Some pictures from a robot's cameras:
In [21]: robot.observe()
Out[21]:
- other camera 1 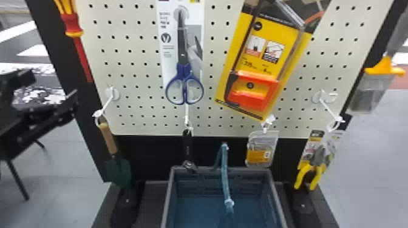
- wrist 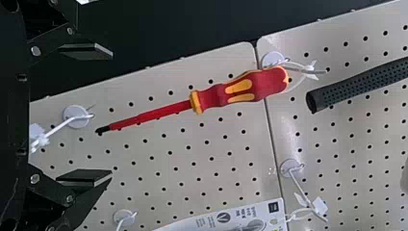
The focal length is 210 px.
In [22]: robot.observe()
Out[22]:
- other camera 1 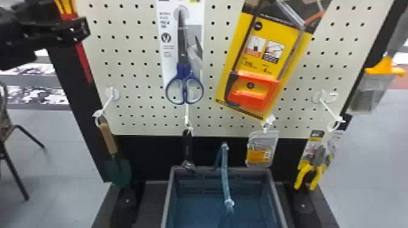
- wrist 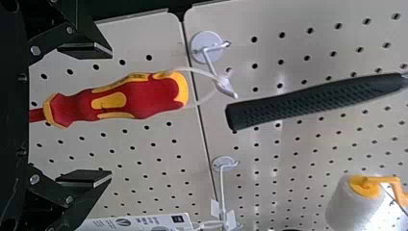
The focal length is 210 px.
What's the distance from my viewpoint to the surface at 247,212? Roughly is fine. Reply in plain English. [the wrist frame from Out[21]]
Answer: The surface at 247,212 sits 25 cm from the camera.
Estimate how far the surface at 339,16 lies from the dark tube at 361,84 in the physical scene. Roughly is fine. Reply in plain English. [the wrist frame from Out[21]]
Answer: Going straight from the dark tube at 361,84 to the surface at 339,16 covers 12 cm.
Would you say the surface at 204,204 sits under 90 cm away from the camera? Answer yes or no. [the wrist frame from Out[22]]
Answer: yes
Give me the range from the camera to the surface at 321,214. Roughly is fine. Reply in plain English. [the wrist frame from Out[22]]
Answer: The distance from the camera to the surface at 321,214 is 41 cm.
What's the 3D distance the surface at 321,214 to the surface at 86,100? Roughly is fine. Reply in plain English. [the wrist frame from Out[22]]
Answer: From the surface at 321,214 to the surface at 86,100 it is 46 cm.
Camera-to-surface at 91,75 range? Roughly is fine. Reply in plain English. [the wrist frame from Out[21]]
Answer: The camera's distance to the surface at 91,75 comes out to 29 cm.
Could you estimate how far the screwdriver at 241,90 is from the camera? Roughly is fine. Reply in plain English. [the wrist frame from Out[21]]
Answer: From the lens, the screwdriver at 241,90 is about 20 cm away.
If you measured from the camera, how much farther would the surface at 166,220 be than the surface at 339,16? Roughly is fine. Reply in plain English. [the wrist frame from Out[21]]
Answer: The distance from the camera to the surface at 166,220 minus the distance to the surface at 339,16 comes out to 7 cm.
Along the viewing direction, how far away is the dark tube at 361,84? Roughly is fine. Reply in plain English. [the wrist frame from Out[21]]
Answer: The scene depth at the dark tube at 361,84 is 22 cm.
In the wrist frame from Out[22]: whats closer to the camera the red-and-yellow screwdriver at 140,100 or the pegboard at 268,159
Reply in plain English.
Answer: Comparing how far the red-and-yellow screwdriver at 140,100 and the pegboard at 268,159 are from the camera, the nearer is the red-and-yellow screwdriver.
